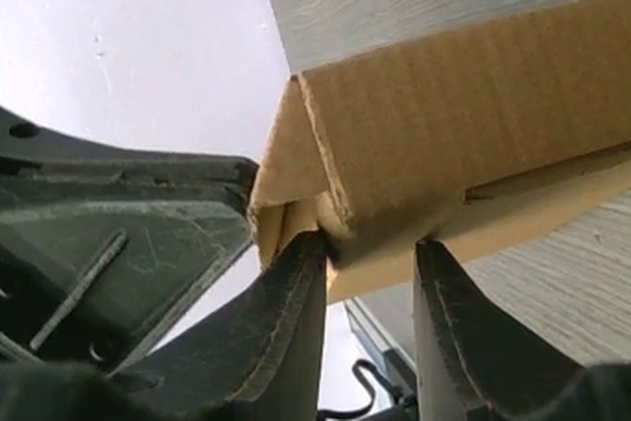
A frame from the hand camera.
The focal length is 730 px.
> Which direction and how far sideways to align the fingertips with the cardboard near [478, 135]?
Right: 1.8cm.
